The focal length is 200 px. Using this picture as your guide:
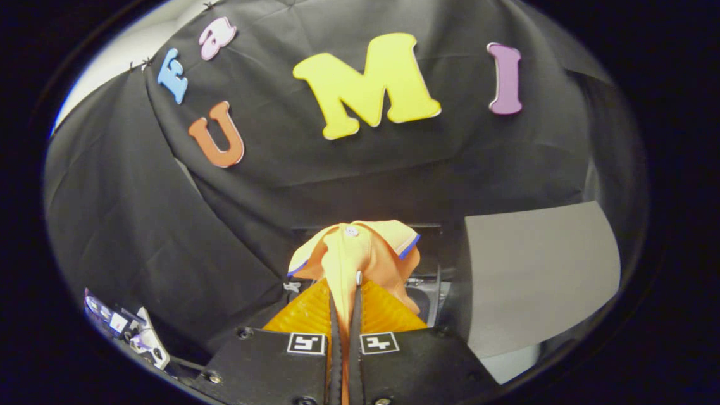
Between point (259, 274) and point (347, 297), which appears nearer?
point (347, 297)

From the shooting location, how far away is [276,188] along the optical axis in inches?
30.34

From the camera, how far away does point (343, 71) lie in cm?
43.3

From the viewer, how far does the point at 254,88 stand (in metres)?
0.467

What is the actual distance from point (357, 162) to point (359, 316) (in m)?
0.605

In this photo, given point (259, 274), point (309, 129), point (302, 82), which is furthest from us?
point (259, 274)

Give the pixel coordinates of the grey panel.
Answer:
(538, 271)

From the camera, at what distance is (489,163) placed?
57.6 centimetres

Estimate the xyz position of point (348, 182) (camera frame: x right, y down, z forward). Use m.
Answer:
(-0.038, -0.080, 0.713)

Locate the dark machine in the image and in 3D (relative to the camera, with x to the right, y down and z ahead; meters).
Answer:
(429, 289), at (0.177, 0.249, 0.445)

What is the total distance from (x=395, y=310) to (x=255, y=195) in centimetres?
86.2

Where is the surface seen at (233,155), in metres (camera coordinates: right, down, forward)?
(-0.487, -0.204, 0.656)

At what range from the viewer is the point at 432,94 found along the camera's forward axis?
0.460 metres

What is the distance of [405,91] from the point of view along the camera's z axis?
0.463 m

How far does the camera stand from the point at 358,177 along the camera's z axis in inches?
27.27

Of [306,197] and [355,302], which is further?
[306,197]

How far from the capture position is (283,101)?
0.507m

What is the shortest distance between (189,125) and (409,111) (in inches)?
33.02

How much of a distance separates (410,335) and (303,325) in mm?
49
